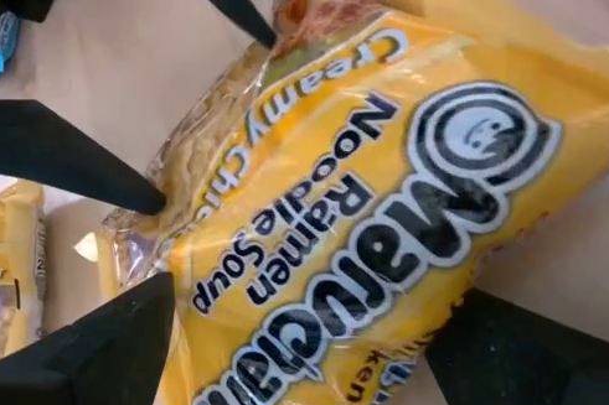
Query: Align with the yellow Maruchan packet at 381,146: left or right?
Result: right
